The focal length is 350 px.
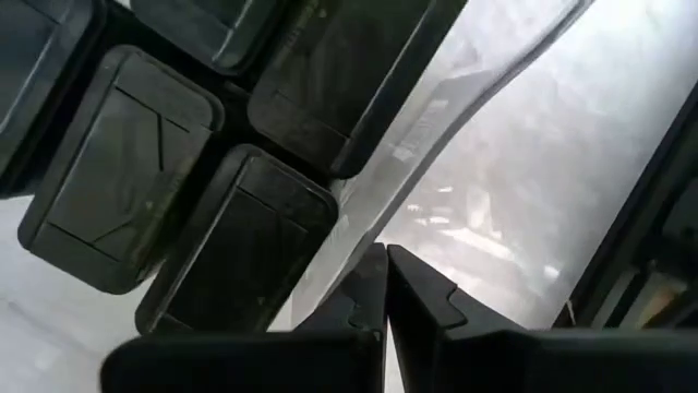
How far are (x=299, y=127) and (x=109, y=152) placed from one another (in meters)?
0.040

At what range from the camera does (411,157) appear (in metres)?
0.169

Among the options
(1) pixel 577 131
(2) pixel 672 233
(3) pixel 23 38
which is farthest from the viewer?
(1) pixel 577 131

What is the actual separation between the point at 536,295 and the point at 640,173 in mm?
77

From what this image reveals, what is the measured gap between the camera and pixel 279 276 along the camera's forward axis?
8.1 centimetres

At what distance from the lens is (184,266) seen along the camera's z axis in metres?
0.079

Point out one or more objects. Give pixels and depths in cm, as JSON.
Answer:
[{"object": "creased box tops", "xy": [235, 246], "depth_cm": 7.9}]

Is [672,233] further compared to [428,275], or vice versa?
[672,233]

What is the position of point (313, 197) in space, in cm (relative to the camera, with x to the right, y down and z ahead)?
(-0.9, 0.0, 7.8)

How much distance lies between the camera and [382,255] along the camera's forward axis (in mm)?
94

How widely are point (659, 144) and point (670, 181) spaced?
2.1 cm

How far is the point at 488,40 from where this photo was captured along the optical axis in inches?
6.31

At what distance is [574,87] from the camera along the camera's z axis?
163 mm

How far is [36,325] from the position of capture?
0.186m

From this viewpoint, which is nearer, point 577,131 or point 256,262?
point 256,262

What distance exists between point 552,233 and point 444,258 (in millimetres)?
54

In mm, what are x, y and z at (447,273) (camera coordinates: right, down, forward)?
(47, 38, 178)

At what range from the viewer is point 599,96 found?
163 millimetres
